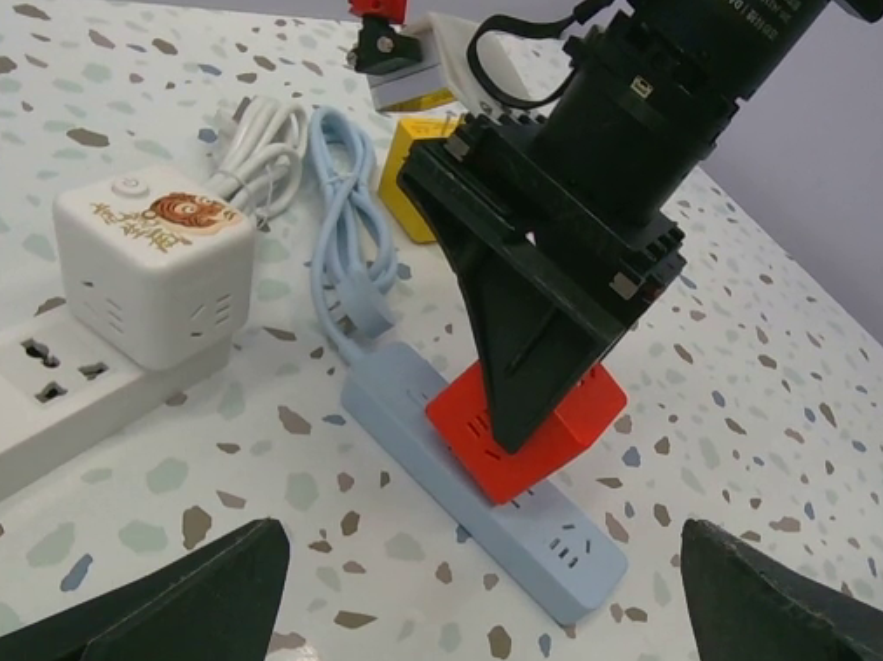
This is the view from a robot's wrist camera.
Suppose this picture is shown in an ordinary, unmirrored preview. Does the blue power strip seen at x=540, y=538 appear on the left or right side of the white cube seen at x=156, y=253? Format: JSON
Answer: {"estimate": "right"}
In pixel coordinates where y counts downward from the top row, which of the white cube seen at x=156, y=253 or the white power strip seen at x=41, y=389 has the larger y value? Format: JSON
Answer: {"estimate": "the white power strip"}
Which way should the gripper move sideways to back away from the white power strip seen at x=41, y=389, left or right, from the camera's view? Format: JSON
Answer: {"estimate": "right"}
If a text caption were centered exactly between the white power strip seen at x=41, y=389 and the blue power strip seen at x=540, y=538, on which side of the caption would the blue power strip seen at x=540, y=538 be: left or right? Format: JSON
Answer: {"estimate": "right"}
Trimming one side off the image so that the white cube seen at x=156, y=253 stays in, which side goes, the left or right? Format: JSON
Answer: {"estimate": "right"}
